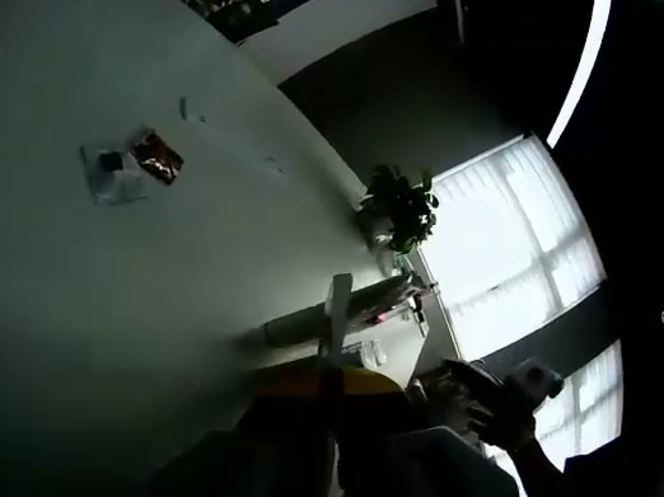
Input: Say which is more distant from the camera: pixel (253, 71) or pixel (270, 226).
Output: Pixel (253, 71) is further.
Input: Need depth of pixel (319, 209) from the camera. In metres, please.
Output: Roughly 0.70 m from the viewpoint.
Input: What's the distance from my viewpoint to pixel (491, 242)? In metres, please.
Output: Depth: 2.23 m.
